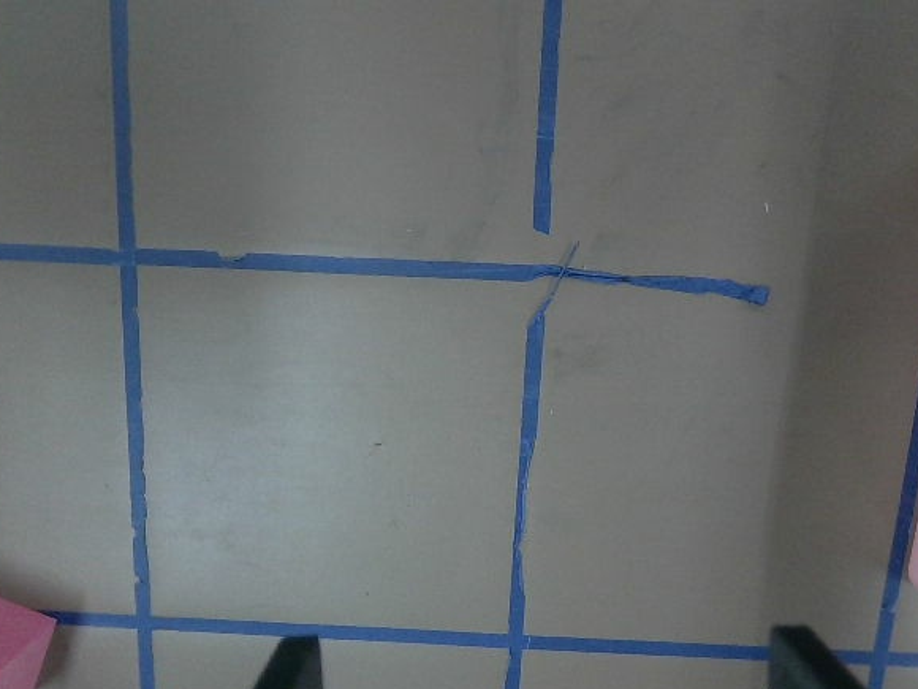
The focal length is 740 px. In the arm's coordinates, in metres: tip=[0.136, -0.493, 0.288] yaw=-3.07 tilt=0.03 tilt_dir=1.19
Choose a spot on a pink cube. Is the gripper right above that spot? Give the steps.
Pink cube: at (13, 634)
Where the gripper would land: (515, 414)
Error right in the picture ≈ -0.311 m
Error up in the picture ≈ -0.125 m
Picture right, in the arm's axes = (cos(yaw), sin(yaw)) = (cos(-3.07), sin(-3.07)) = (-0.997, -0.072)
Picture up, in the arm's axes = (-sin(yaw), cos(yaw)) = (0.072, -0.997)
Move = error right * picture right + error up * picture up = -0.311 * (-0.997, -0.072) + (-0.125) * (0.072, -0.997) = (0.301, 0.147) m
New position = tip + move = (0.136, -0.493) + (0.301, 0.147) = (0.437, -0.346) m
Distance to move = sqrt(0.301^2 + 0.147^2) = 0.335 m
Lined up (within 0.02 m)? 0.335 >= 0.02, so no
